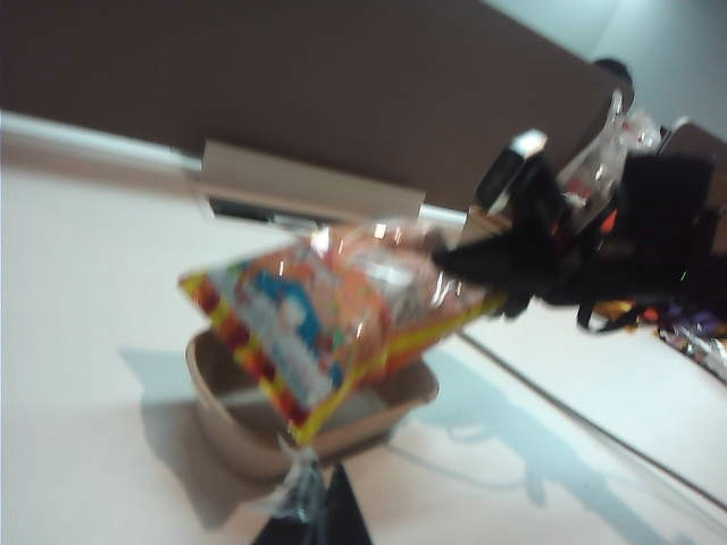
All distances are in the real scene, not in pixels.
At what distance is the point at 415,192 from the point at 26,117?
539 mm

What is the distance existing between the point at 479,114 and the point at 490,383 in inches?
19.61

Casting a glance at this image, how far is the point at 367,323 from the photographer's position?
0.291 meters

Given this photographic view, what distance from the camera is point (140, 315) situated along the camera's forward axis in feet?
1.353

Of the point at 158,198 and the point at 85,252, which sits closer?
the point at 85,252

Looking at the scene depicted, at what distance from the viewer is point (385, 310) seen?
11.95 inches

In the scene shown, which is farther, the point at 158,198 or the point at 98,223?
the point at 158,198

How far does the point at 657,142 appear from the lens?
1.005 meters

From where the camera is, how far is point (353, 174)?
32.10 inches

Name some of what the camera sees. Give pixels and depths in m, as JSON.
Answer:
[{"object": "box", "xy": [244, 444], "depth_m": 0.290}]

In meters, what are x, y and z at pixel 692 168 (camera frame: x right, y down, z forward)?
(0.226, -0.075, 0.367)

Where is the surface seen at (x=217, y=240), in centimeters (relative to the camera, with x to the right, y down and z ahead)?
(-17.1, -3.7, 56.6)

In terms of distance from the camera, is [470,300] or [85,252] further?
[85,252]

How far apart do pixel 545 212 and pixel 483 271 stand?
64 mm

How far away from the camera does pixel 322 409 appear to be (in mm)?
274

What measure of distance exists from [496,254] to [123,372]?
271mm

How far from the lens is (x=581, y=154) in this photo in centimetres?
100.4

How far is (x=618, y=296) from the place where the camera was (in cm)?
37.8
